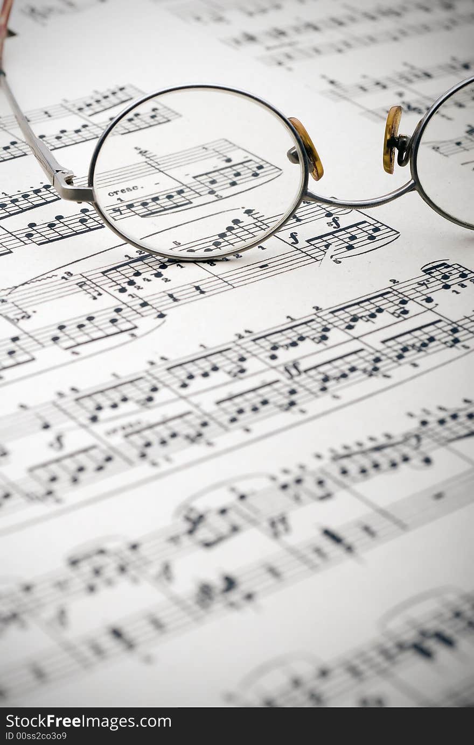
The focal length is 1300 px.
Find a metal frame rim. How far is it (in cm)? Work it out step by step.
Position in the image: (208, 88)
Edges: (89, 168), (308, 168)
Span in the image = 308 - 89 = 219 px
True span ~ 4.1 cm
Depth = focal length * true span / span in the image = 1300 * 4.1 / 219 = 24.3 cm
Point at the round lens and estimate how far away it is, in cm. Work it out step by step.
Position in the image: (197, 173)
Edges: (89, 180), (305, 165)
Span in the image = sqrt((305 - 89)**2 + (180 - 165)**2) = 217 px
True span ~ 4.2 cm
Depth = focal length * true span / span in the image = 1300 * 4.2 / 217 = 25.2 cm
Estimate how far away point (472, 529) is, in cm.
19.9
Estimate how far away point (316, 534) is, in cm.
19.8
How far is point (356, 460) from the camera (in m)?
0.208
